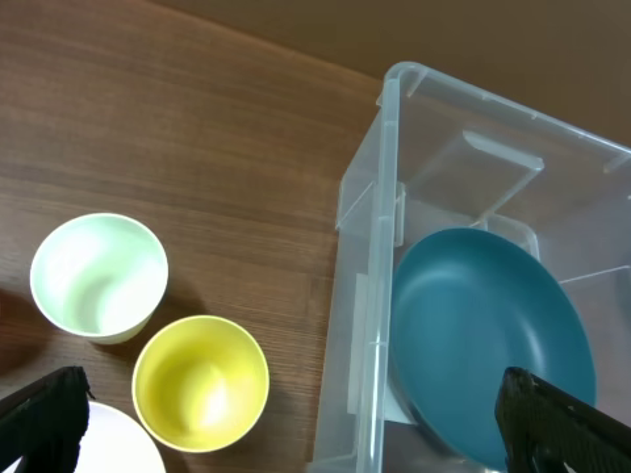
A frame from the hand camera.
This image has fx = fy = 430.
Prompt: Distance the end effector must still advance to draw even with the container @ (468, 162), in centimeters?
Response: The along-axis distance from the fingertips to the container @ (468, 162) works out to 32.2 centimeters.

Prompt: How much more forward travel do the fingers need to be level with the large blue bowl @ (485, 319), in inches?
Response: Moving straight along its axis, the tool tip reaches the level of the large blue bowl @ (485, 319) after 9.8 inches.

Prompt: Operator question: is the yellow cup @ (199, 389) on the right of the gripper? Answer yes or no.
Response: no

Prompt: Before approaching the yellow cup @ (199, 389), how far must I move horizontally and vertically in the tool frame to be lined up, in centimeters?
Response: In the end effector's frame, pointing the fingers straight at the yellow cup @ (199, 389) calls for a shift of 7.1 centimeters left and 16.5 centimeters down.

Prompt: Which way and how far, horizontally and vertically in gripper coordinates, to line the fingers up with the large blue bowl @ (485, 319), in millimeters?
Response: Aligning the claw with the large blue bowl @ (485, 319) in the gripper frame takes 175 millimeters right and 169 millimeters down.

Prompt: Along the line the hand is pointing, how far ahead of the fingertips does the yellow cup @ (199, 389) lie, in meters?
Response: To be level with the yellow cup @ (199, 389), the gripper must still advance 0.160 meters.

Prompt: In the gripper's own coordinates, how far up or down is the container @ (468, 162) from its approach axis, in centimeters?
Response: The up/down move of the end effector in its own frame that lines it up with the container @ (468, 162) is 4.1 centimeters down.

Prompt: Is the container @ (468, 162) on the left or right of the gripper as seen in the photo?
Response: With the gripper as reference, the container @ (468, 162) sits to the right.

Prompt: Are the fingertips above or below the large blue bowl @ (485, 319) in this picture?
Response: In the picture, the fingertips are below the large blue bowl @ (485, 319).

